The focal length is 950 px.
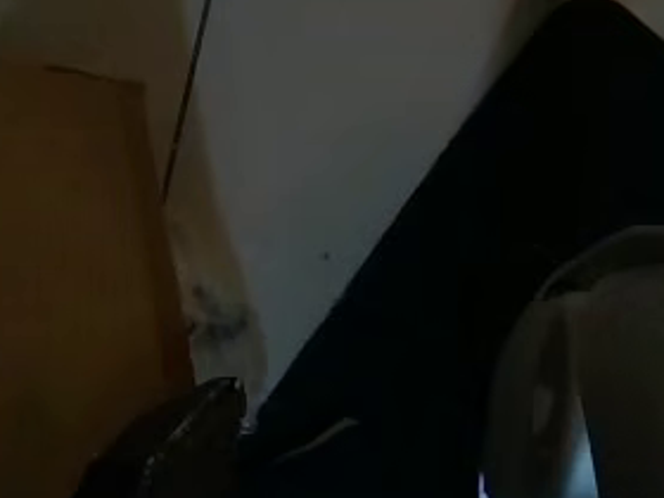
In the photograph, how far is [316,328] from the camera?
2.026 ft

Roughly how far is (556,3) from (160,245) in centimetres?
29.2

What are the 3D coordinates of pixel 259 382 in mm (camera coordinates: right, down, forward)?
(-45, 84, 618)

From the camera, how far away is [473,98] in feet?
2.015

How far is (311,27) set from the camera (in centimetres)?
61.3

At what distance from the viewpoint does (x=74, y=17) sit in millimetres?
586

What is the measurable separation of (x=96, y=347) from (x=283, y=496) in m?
0.206

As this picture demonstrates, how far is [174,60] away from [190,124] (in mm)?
38

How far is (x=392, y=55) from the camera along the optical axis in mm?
618

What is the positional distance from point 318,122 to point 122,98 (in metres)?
0.146

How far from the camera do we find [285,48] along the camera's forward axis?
614 millimetres

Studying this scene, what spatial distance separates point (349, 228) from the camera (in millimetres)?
619

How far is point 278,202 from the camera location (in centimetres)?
61.4

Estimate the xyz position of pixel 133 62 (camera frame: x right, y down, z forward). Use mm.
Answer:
(-113, -108, 590)

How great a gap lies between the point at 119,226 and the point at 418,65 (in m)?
0.228

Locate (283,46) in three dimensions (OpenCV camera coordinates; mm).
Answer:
(-29, -125, 614)

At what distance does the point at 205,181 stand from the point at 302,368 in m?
0.130

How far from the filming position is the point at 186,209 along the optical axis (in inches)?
23.76
